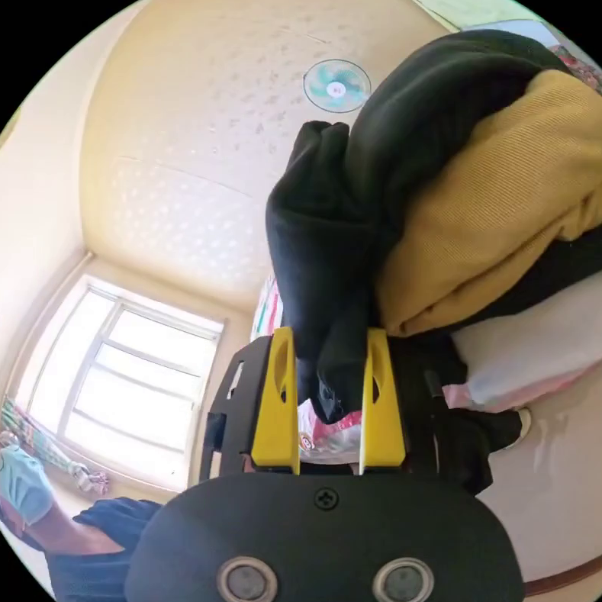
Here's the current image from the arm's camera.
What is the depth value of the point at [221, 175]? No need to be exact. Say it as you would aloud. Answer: One hundred seventy-four centimetres.
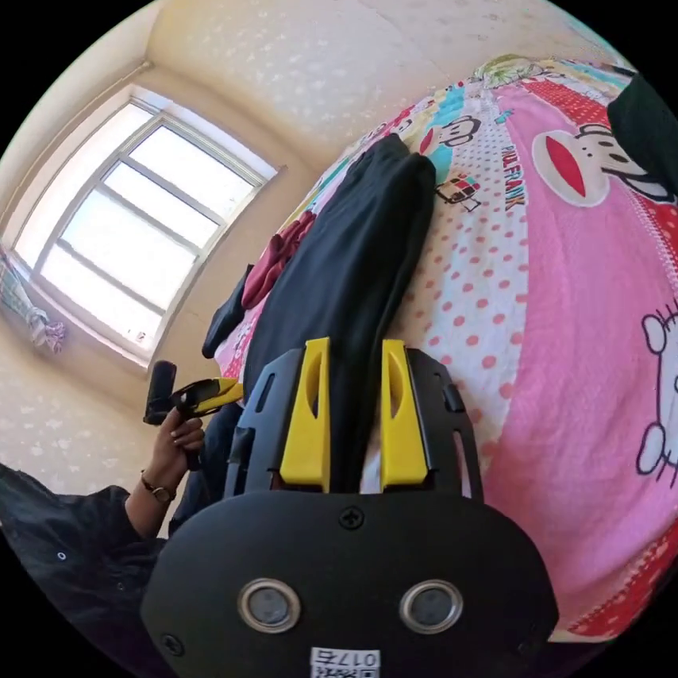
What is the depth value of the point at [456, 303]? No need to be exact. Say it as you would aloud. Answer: Fifteen centimetres.
